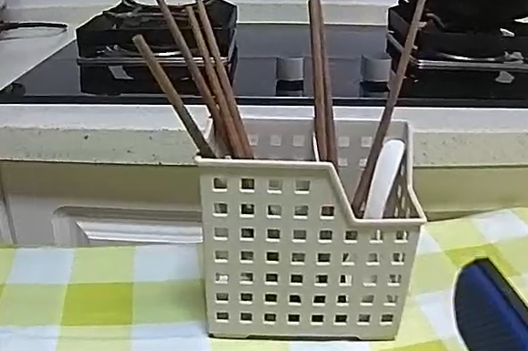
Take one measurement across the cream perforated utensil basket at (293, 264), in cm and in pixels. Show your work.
Real span ~ 14.2 cm
Edge pixels: (203, 224), (421, 227)
Span in pixels = sqrt((421 - 203)**2 + (227 - 224)**2) = 218 px
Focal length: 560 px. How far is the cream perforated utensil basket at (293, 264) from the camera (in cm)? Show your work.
Depth = focal length * real span / span in pixels = 560 * 14.2 / 218 = 36.5 cm
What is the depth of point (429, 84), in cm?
66.1
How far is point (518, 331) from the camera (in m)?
0.09
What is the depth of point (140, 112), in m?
0.59
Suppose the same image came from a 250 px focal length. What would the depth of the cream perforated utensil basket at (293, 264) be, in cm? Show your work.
Depth = focal length * real span / span in pixels = 250 * 14.2 / 218 = 16.3 cm
